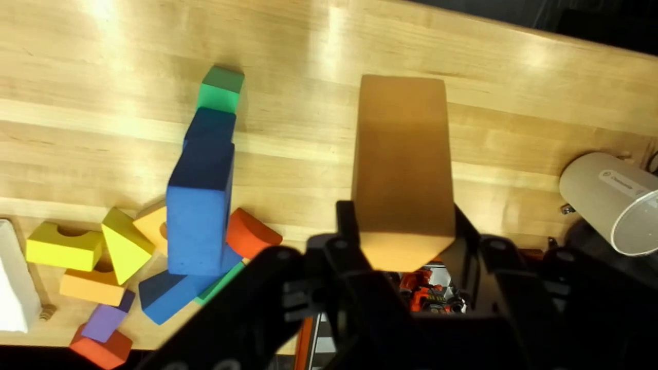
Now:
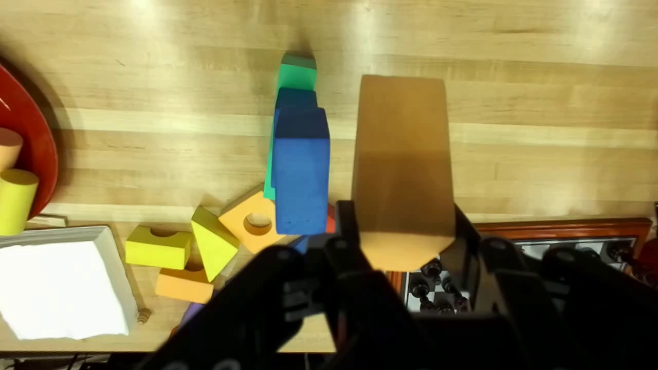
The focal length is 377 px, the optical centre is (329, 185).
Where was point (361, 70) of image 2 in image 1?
[290, 92]
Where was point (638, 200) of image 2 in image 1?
[535, 234]
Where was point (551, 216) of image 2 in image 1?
hidden
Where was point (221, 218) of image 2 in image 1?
[136, 222]
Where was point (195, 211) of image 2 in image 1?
[108, 212]
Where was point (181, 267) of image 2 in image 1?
[89, 269]
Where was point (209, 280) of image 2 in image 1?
[120, 283]
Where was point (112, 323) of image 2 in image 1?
[8, 320]
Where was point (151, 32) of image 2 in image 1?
[66, 25]
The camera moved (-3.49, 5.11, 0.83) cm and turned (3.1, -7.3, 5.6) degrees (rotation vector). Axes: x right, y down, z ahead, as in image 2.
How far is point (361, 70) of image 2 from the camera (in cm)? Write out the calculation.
Match in image 1: (290, 92)
Lens distortion: small
Corrected for the turn = (290, 92) rotated by (-3.1, 7.3, -5.6) degrees = (331, 116)
Shift in y = 116 - 70 = 46 px
Pixels from centre = 116 - 185 = -69 px
Depth = (focal length × move down - pixels from centre × move ahead) / shift = (377 × 5.11 - (-69) × 0.83) / 46 = (1926.47 - (-57.27)) / 46 = 1983.74 / 46 = 43.1 cm
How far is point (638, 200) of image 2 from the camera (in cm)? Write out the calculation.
Match in image 1: (535, 234)
Lens distortion: small
Corrected for the turn = (535, 234) rotated by (-3.1, 7.3, -5.6) degrees = (610, 235)
Shift in y = 235 - 200 = 35 px
Pixels from centre = 235 - 185 = 50 px
Depth = (focal length × move down - pixels from centre × move ahead) / shift = (377 × 5.11 - 50 × 0.83) / 35 = (1926.47 - 41.5) / 35 = 1884.97 / 35 = 53.9 cm
